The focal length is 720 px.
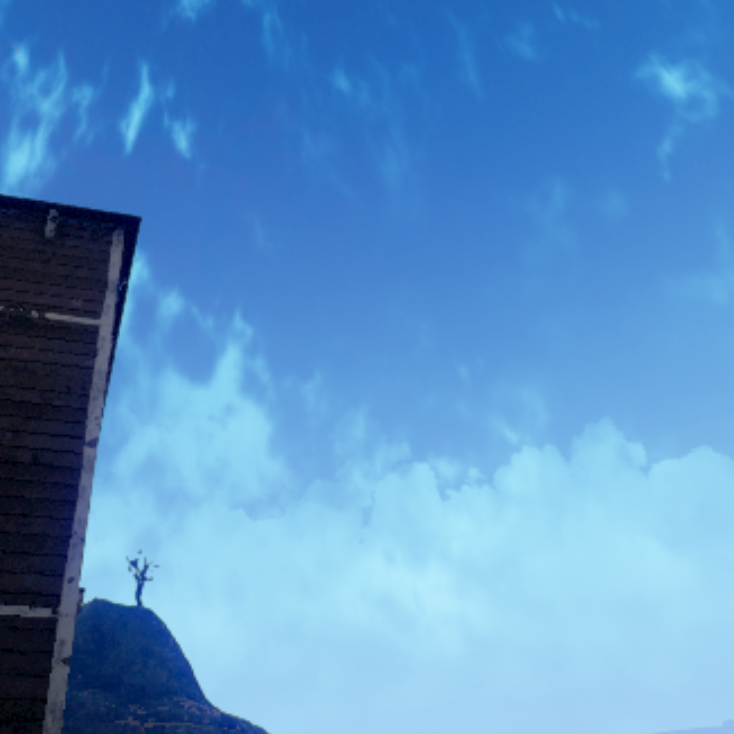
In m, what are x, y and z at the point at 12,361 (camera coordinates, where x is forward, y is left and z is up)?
(9.12, 4.72, 0.07)

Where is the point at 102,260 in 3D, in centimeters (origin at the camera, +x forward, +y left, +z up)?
(1067, 409, 168)

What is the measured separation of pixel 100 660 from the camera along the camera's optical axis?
47.6 metres

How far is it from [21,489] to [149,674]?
142ft

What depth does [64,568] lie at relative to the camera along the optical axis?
26.2 feet

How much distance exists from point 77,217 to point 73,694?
1551 inches

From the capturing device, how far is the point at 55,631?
7620mm

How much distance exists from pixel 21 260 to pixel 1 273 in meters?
0.41

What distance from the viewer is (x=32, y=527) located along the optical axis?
807 centimetres

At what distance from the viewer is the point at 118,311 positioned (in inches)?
506

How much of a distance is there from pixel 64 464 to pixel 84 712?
122 ft

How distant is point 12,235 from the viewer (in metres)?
10.3

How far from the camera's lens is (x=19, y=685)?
7.22 meters

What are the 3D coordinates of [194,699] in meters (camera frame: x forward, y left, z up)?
(46.99, 10.80, -20.14)

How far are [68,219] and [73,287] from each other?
1.44 meters

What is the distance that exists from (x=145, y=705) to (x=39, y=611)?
132ft

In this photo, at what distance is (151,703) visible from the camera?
43227mm

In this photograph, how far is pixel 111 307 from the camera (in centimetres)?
1020

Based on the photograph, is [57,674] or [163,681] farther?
[163,681]
